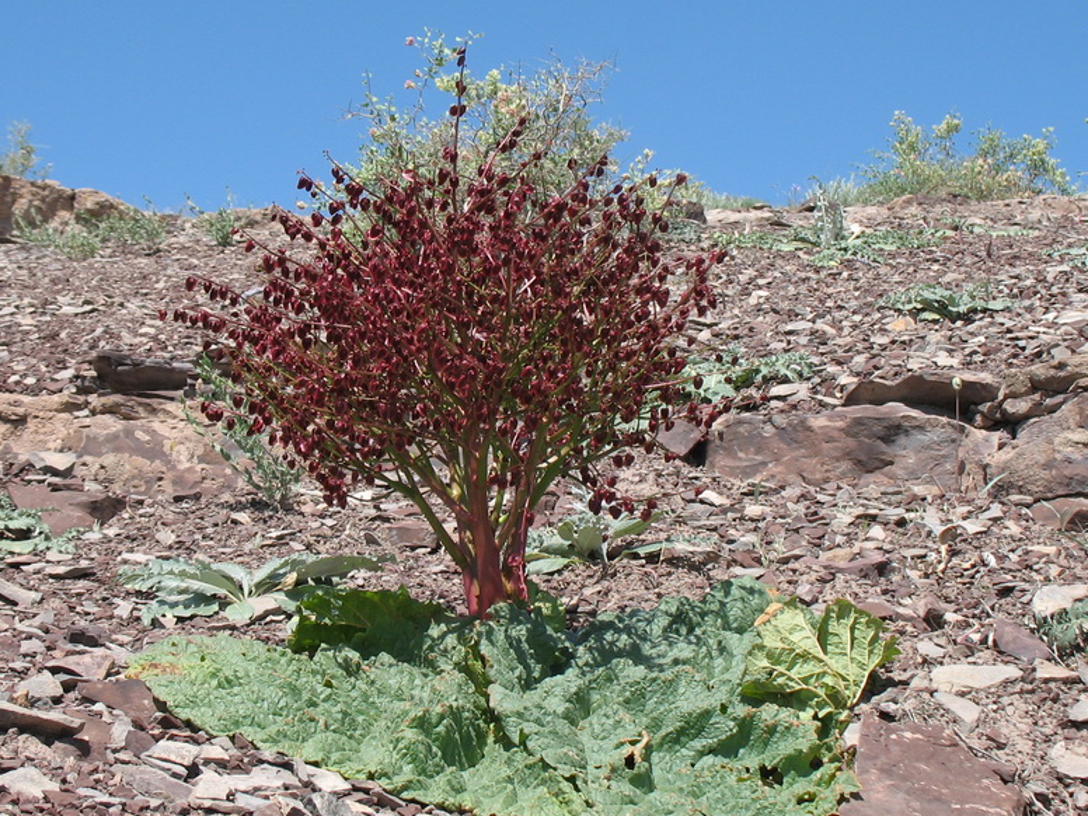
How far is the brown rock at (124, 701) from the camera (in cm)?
367.2
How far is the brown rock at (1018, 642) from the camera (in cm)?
420.3
